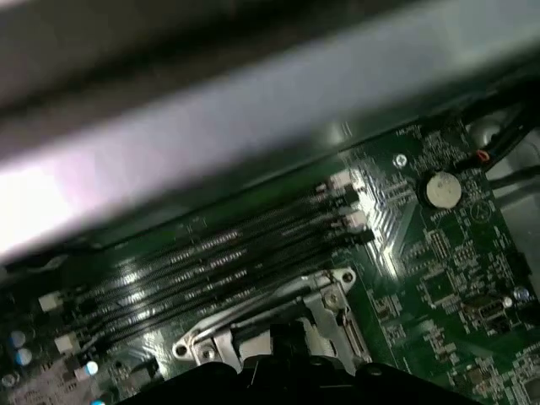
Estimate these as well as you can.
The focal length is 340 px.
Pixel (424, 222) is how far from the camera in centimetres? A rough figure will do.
18 centimeters from the camera.
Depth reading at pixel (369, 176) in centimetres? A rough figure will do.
It's roughly 18 centimeters from the lens.
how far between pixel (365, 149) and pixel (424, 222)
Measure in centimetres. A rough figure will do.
Around 5 centimeters, point to point.
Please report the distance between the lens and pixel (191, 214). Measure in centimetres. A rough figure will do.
I'd estimate 17 centimeters.
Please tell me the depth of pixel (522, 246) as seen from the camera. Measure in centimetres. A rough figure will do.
Somewhere near 20 centimeters.
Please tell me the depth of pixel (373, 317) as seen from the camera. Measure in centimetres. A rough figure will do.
I'd say 18 centimeters.
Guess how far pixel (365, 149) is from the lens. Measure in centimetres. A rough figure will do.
I'd estimate 18 centimeters.
